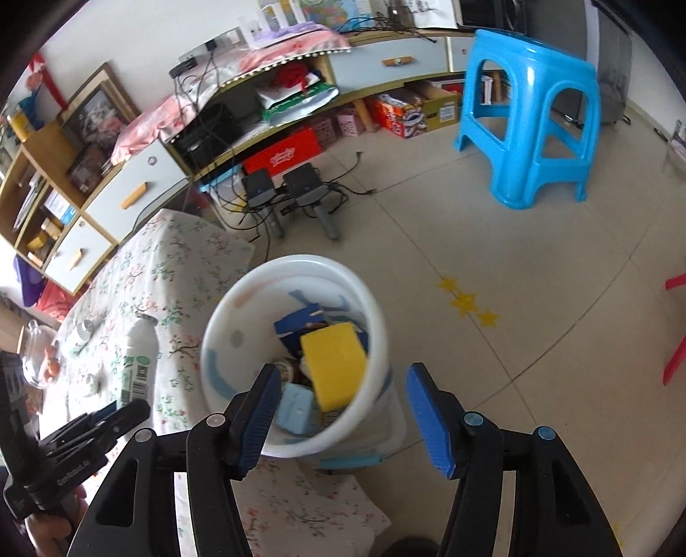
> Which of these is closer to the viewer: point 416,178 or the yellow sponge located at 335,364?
That's the yellow sponge located at 335,364.
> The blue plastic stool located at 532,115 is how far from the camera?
It's roughly 36.7 cm from the lens.
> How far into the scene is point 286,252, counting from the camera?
I'd say 69.4 cm.
